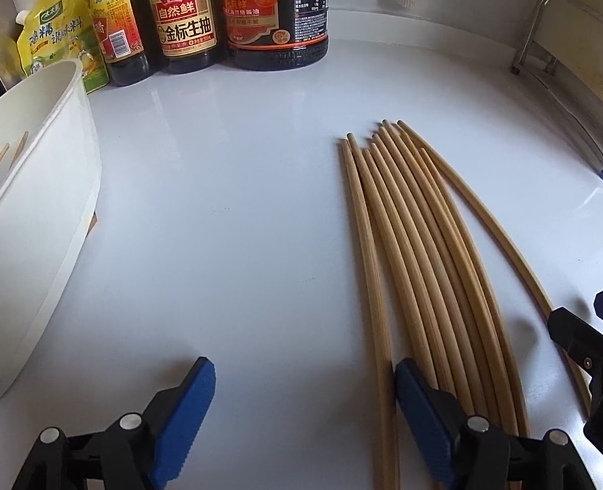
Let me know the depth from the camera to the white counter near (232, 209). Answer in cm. 16.2 centimeters.
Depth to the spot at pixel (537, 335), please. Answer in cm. 12.1 centimeters, roughly.
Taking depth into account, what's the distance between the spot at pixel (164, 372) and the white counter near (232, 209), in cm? Estimated: 9.1 centimeters.
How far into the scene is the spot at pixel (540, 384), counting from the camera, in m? It's about 0.107 meters away.
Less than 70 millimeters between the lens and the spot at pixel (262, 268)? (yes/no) no
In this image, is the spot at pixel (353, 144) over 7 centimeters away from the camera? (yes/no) yes
